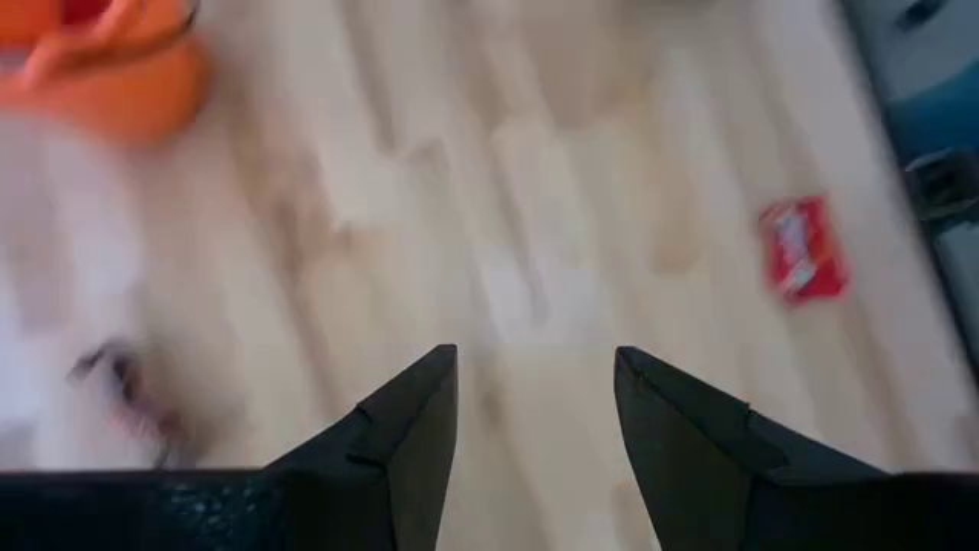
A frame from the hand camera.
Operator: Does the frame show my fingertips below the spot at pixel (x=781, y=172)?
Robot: yes
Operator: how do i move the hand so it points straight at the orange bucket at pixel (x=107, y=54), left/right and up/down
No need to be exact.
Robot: 19 centimetres left, then 8 centimetres up
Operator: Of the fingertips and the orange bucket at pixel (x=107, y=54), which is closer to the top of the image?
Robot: the orange bucket at pixel (x=107, y=54)
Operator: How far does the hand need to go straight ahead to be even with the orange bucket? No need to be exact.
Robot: 15 centimetres
